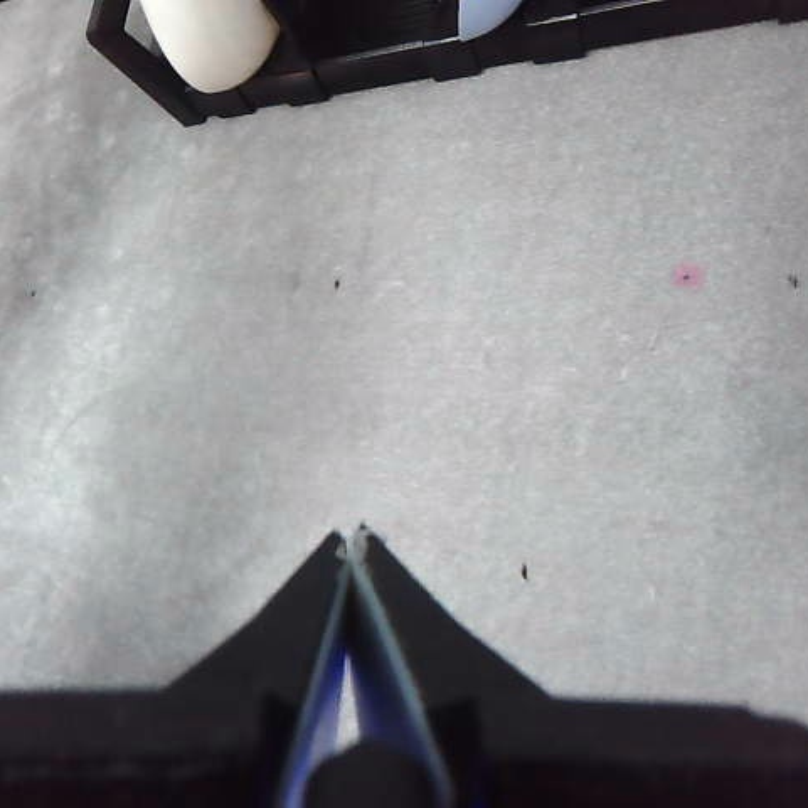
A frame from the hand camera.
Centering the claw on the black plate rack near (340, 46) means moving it 0.9 centimeters to the left and 10.2 centimeters up.
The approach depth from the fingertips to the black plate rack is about 32.9 centimeters.
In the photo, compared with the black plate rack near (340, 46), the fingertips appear lower.
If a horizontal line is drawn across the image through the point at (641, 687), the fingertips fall above it.
